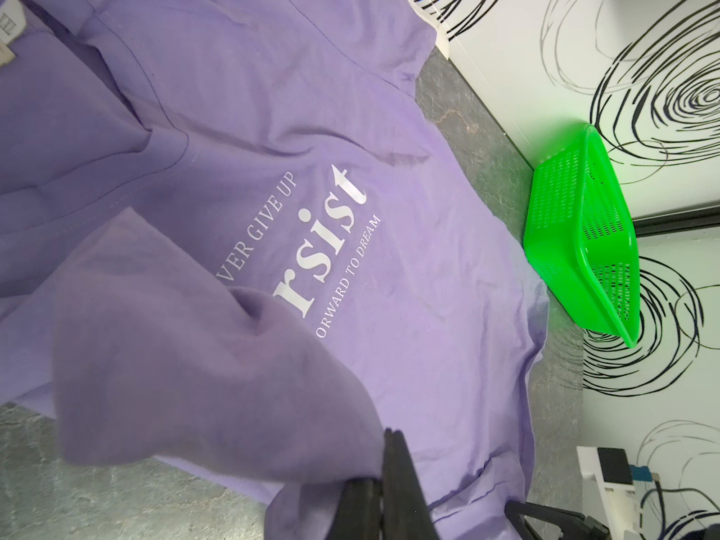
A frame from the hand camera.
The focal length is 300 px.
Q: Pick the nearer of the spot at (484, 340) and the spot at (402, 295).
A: The spot at (402, 295)
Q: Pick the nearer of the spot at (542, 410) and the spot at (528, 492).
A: The spot at (528, 492)
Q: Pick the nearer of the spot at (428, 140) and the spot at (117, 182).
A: The spot at (117, 182)
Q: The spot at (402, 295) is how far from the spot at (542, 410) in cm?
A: 38 centimeters
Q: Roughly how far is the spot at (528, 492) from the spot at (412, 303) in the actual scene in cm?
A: 32 centimeters
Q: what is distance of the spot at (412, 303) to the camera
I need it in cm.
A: 32 centimeters
